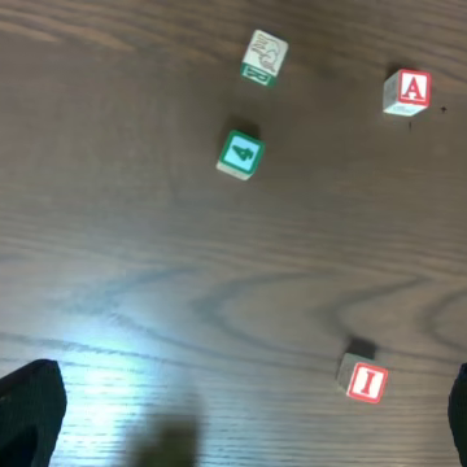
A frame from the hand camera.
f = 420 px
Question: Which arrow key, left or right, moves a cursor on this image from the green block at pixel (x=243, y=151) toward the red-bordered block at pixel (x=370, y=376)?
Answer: right

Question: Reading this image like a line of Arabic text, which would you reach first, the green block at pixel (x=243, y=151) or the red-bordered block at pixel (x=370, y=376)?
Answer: the red-bordered block

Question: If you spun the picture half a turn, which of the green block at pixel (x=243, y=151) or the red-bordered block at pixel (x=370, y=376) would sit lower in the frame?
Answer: the green block

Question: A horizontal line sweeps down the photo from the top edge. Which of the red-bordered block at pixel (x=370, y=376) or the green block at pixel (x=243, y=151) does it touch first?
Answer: the green block

